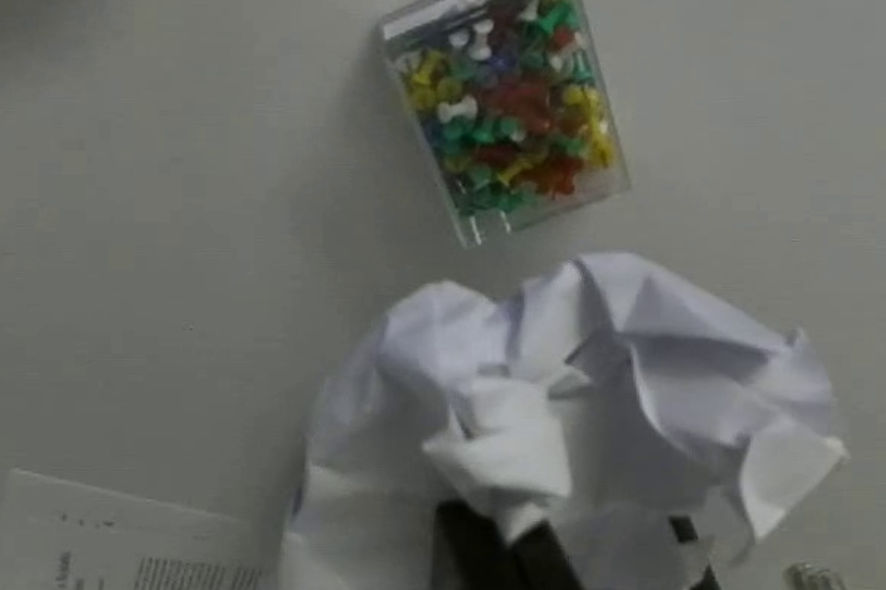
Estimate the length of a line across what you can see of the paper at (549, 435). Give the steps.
Physical size ≈ 8.1 cm
Edge pixels: (306, 459), (834, 408)
Size in pixels = √((834 - 306)² + (459 - 408)²) = 530 px
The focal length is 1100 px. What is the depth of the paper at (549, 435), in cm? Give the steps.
Depth = focal length × physical size / size in pixels = 1100 × 8.1 / 530 = 16.8 cm
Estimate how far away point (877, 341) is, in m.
0.511
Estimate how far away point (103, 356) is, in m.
0.502
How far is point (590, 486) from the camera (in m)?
0.172
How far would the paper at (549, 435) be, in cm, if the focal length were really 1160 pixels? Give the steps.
Depth = focal length × physical size / size in pixels = 1160 × 8.1 / 530 = 17.7 cm
